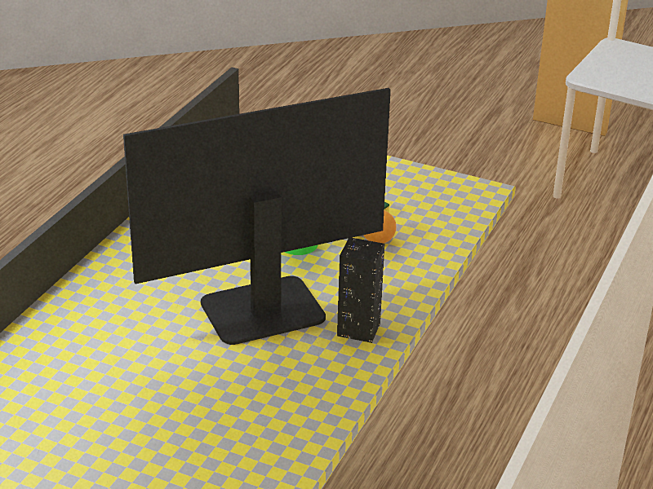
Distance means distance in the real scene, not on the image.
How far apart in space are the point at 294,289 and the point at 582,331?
698 millimetres

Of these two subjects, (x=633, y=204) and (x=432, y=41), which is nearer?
(x=633, y=204)

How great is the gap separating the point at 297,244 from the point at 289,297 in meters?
0.138

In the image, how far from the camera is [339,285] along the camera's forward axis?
2511 millimetres

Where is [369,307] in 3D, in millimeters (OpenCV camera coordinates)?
(82, 121, 2519)

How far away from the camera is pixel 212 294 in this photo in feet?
8.759

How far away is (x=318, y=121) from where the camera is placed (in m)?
2.449

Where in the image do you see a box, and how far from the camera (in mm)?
[360, 289], 2503 mm

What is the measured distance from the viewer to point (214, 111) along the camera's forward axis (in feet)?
10.450

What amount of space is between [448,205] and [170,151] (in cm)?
84.9

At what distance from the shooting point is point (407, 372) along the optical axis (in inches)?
150.83

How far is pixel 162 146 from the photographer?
2.344 metres

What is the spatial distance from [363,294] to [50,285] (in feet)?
2.171

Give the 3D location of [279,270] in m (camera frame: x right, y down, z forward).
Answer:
(-0.091, 0.052, 2.566)

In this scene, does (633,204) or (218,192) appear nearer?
(218,192)

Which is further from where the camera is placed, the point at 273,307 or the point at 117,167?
the point at 117,167

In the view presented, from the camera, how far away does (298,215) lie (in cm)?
254.7

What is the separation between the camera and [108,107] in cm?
515.8
